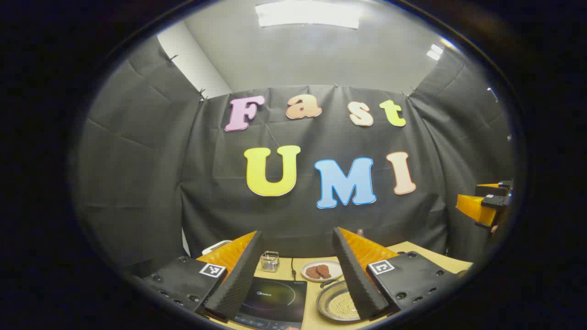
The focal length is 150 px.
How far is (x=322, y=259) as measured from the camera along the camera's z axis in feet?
2.216

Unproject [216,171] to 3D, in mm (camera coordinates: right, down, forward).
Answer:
(-506, 31, 864)

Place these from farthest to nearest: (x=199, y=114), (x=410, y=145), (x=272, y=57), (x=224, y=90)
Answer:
1. (x=224, y=90)
2. (x=272, y=57)
3. (x=199, y=114)
4. (x=410, y=145)

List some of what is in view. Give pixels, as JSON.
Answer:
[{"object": "pot", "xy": [337, 302]}, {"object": "induction cooktop", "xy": [275, 298]}]

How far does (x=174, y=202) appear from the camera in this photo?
27.05 inches

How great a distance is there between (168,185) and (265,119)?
0.849 m

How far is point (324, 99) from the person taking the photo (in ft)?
3.318

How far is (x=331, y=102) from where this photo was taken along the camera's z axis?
997 mm

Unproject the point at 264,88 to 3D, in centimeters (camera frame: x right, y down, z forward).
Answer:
(-25.5, -77.7, 109.3)

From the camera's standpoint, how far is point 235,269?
0.070m

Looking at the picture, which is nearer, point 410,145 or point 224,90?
point 410,145

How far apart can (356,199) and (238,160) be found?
76.2 cm

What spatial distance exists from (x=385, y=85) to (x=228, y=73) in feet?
9.400

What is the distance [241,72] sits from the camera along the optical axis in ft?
6.347

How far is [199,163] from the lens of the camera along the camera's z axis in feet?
2.850

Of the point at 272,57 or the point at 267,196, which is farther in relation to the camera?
the point at 272,57

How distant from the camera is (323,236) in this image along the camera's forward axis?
0.727 metres

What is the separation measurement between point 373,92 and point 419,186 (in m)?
0.985
